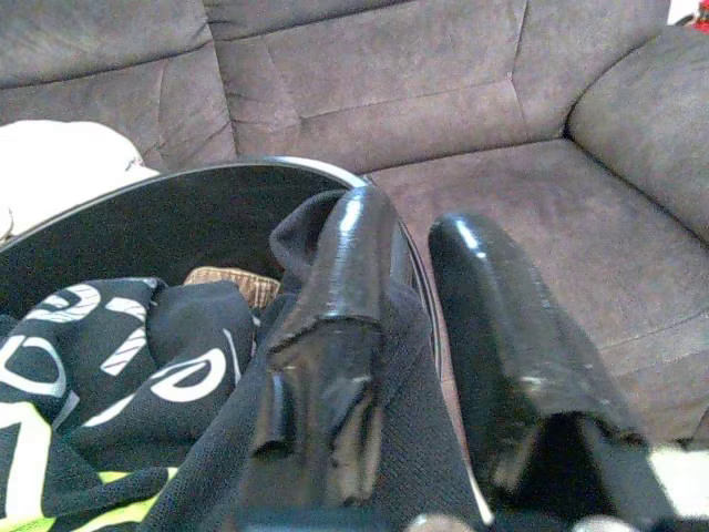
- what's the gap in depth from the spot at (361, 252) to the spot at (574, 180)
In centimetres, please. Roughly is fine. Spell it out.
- sixty-four centimetres
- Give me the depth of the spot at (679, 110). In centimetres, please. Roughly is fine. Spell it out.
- sixty-four centimetres
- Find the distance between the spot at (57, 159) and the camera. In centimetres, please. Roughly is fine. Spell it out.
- sixty-two centimetres
